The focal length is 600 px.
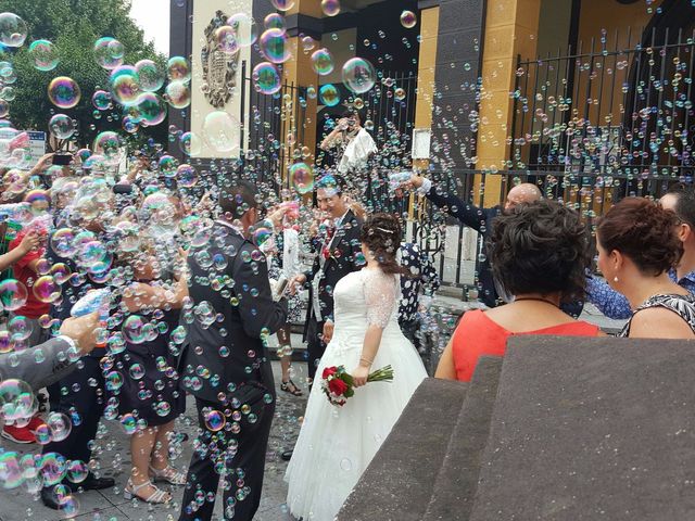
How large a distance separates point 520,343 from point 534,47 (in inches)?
365

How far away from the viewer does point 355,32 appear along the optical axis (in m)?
15.1

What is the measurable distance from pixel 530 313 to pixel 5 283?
11.4 ft

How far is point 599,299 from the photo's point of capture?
10.5ft

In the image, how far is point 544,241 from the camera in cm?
207

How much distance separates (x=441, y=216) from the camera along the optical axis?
8359mm

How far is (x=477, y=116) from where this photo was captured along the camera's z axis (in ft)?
30.0

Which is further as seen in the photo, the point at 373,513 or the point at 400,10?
the point at 400,10

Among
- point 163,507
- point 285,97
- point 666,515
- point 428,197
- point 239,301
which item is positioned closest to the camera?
point 666,515

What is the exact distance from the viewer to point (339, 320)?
3.89 meters

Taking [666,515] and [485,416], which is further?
[485,416]

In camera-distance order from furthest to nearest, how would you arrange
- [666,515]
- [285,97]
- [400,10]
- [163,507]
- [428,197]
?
[400,10] → [285,97] → [428,197] → [163,507] → [666,515]

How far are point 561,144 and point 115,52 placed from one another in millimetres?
7443

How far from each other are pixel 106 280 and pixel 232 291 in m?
1.10

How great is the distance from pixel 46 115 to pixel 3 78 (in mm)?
24713

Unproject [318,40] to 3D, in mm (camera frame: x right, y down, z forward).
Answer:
(-616, -4704, 12938)

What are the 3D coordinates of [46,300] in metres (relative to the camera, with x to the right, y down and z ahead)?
(-1.92, 0.25, 3.86)

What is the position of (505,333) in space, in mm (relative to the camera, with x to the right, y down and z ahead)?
(522, 242, 1996)

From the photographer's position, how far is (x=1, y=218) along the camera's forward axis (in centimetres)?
450

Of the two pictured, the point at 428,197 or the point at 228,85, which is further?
the point at 228,85

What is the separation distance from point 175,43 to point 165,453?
47.6 ft

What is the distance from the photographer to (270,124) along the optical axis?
1291cm

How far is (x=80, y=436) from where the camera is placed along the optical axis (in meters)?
3.90
